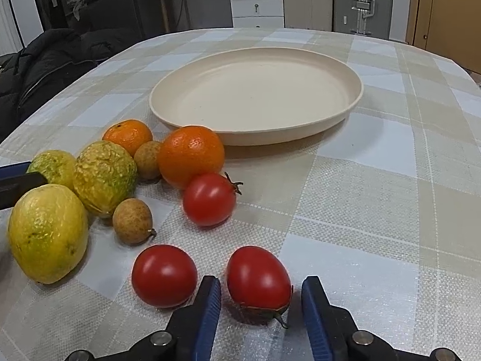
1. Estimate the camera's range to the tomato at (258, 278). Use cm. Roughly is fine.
12 cm
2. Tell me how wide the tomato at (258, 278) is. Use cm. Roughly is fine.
3 cm
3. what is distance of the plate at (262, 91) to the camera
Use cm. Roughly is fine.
29 cm
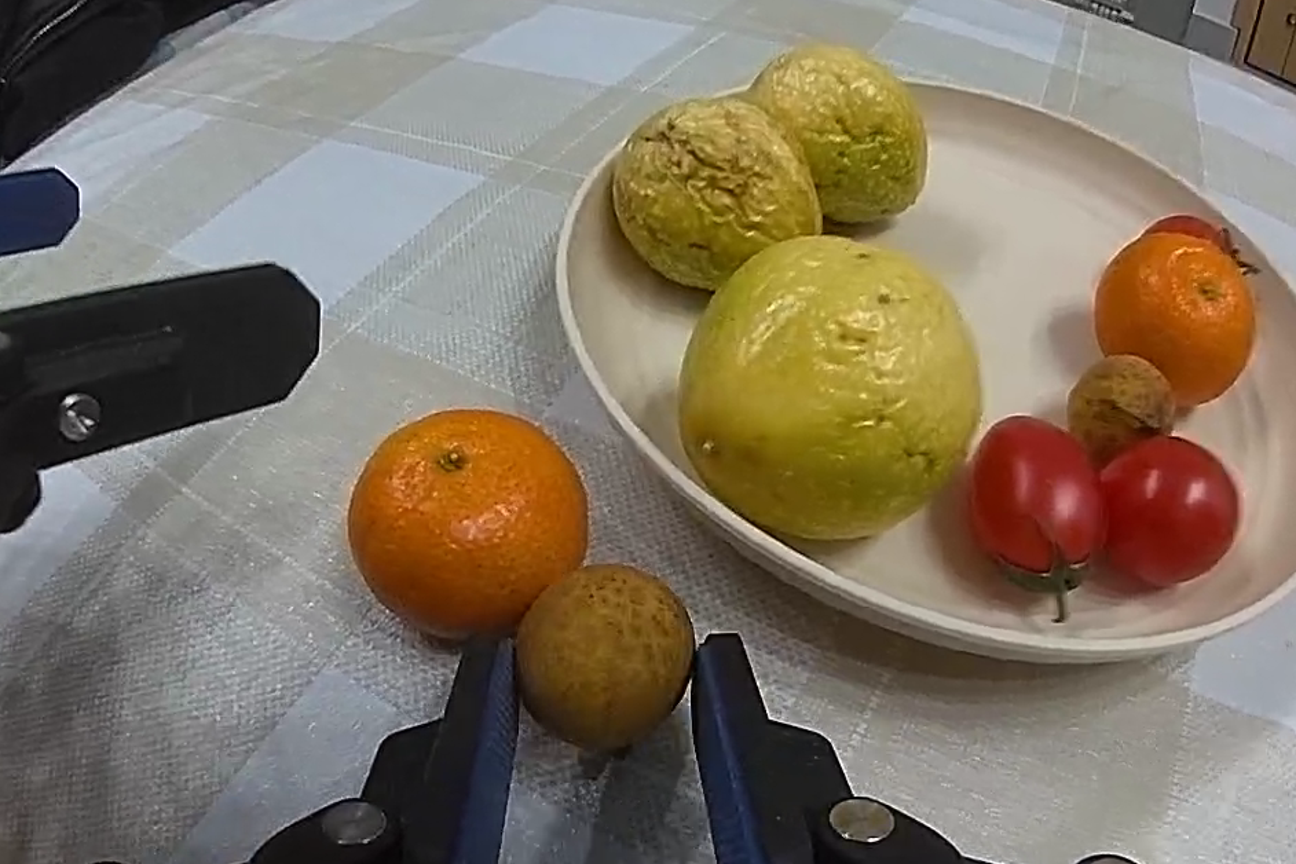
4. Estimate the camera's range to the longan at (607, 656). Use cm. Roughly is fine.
13 cm
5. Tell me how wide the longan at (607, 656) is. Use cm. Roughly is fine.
3 cm
